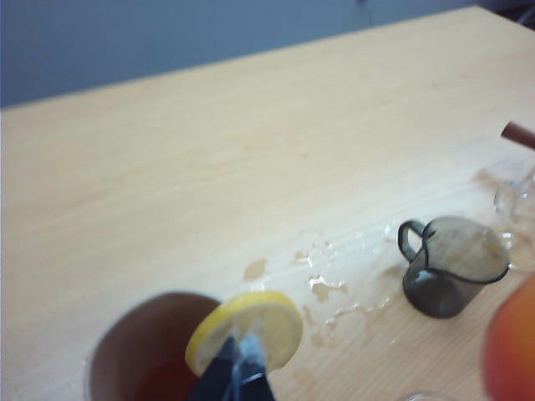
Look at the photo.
**Question:** To set a cup down as far from the paper cup at pixel (146, 351) as possible, which side of the image should it go on, left or right? Answer in JSON.
**Answer:** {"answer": "right"}

**Question:** Seen from the camera, does reaching the paper cup at pixel (146, 351) from its left put the hand between the lemon slice at pixel (245, 330) and the paper cup at pixel (146, 351)? Answer in JSON.
**Answer:** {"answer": "no"}

